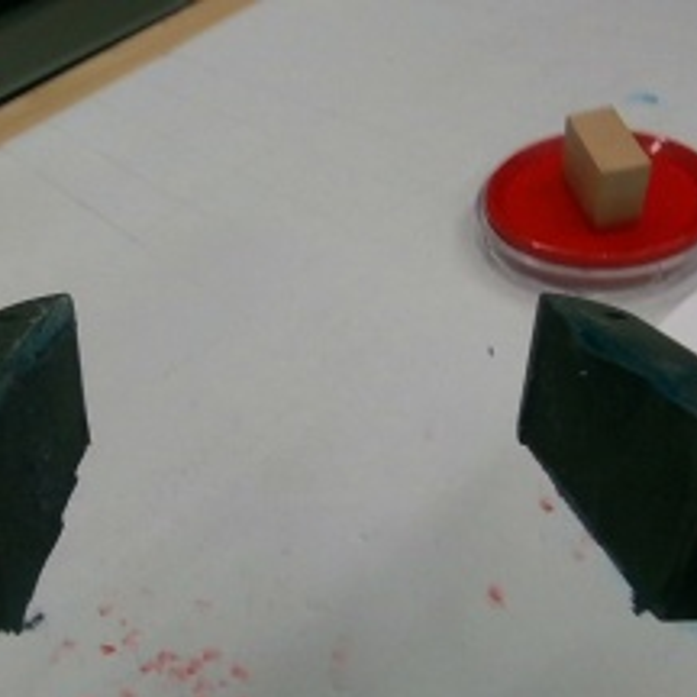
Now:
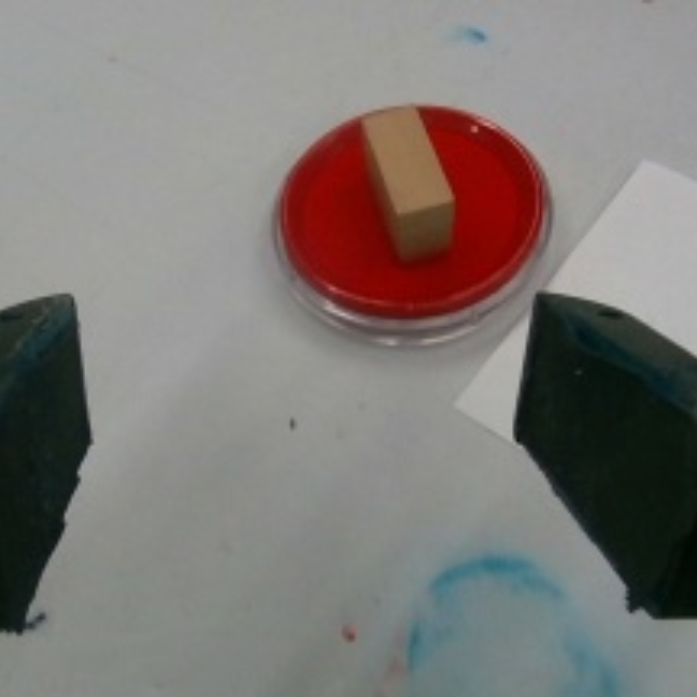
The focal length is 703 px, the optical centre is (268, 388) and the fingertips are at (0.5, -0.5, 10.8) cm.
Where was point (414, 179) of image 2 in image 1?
[613, 149]
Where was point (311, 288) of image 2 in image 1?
[509, 246]
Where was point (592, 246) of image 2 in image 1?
out of view
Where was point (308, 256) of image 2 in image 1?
[508, 222]
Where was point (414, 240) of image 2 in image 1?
[611, 203]
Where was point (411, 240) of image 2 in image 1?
[608, 203]
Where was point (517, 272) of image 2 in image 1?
out of view
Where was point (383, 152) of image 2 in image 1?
[586, 132]
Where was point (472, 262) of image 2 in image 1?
[658, 233]
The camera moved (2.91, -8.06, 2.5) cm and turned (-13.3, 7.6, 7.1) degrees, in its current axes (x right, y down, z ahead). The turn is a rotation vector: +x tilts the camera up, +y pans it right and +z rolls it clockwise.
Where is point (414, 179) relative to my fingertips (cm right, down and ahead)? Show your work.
In image 1: (613, 149)
Lens distortion: small
With the camera's turn undone = (613, 149) rotated by (13.3, -7.6, -7.1) degrees = (493, -72)
Parallax in y = -72 - 179 = -251 px
Pixels from centre = -72 - 388 = -460 px
Depth = (focal length * move down - pixels from centre * move ahead) / parallax = (703 * (-8.06) - (-460) * 2.5) / (-251) = (-5666.18 - (-1150)) / (-251) = -4516.18 / (-251) = 18.0 cm
Right of the camera = (x - centre x) * depth / focal length = (414 - 268) * 18.0 / 703 = 3.7 cm
Down from the camera = (y - centre y) * depth / focal length = (179 - 388) * 18.0 / 703 = -5.4 cm
From the fingertips = (right, down, depth) - fingertips = (3.7, -5.4, 18.0) - (0.5, -0.5, 10.8) = (3.2, -4.9, 7.2) cm
If I closed now, would that point be between the fingertips? no
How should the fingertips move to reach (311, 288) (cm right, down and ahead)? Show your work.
In image 1: (509, 246)
Lens distortion: small
With the camera's turn undone = (509, 246) rotated by (13.3, -7.6, -7.1) degrees = (393, 48)
Parallax in y = 48 - 288 = -240 px
Pixels from centre = 48 - 388 = -340 px
Depth = (focal length * move down - pixels from centre * move ahead) / parallax = (703 * (-8.06) - (-340) * 2.5) / (-240) = (-5666.18 - (-850)) / (-240) = -4816.18 / (-240) = 20.1 cm
Right of the camera = (x - centre x) * depth / focal length = (311 - 268) * 20.1 / 703 = 1.2 cm
Down from the camera = (y - centre y) * depth / focal length = (288 - 388) * 20.1 / 703 = -2.9 cm
From the fingertips = (right, down, depth) - fingertips = (1.2, -2.9, 20.1) - (0.5, -0.5, 10.8) = (0.7, -2.4, 9.3) cm
If I closed now, would that point be between the fingertips? no
